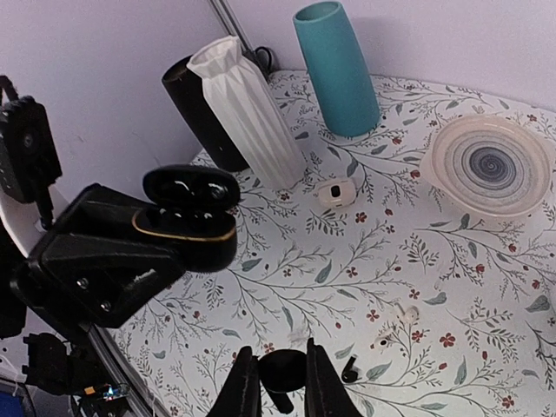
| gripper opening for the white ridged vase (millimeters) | 72 |
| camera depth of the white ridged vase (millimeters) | 329 |
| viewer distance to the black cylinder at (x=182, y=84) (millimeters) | 390 |
